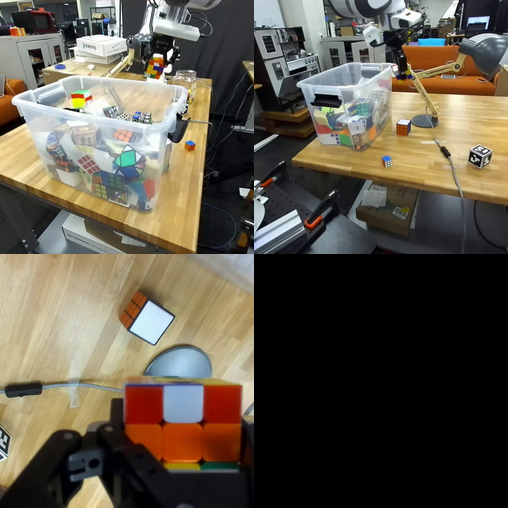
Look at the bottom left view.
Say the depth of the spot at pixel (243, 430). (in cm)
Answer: 13.1
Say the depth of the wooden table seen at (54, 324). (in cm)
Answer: 40.9
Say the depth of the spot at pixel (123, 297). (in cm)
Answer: 41.6
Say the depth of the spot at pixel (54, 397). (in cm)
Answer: 47.7
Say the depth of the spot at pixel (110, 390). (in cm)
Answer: 49.3
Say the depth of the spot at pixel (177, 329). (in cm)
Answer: 46.8
